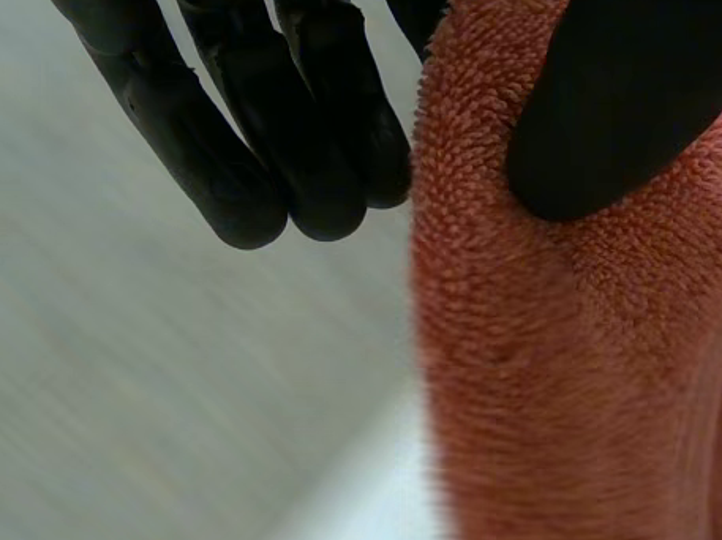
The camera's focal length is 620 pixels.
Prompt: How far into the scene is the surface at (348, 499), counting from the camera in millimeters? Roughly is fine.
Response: Close to 588 mm.

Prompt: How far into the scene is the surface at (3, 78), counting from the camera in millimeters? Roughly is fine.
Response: Close to 474 mm.

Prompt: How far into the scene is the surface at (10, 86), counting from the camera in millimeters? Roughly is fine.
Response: Close to 476 mm.

